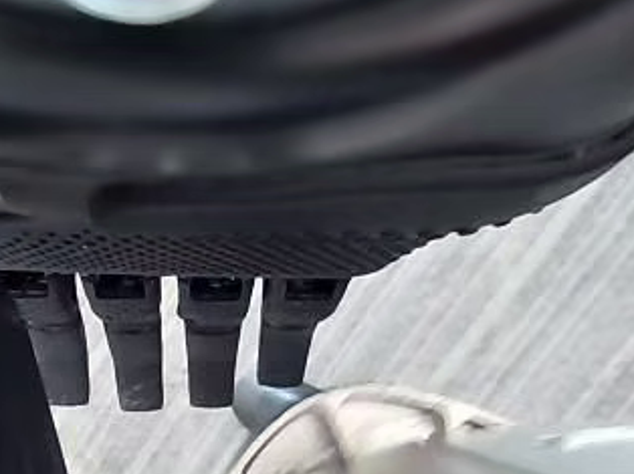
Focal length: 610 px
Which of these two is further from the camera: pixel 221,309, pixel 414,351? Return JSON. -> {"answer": "pixel 414,351"}
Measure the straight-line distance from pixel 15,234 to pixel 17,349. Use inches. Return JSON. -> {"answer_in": 0.7}
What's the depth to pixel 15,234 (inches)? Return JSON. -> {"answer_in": 2.8}
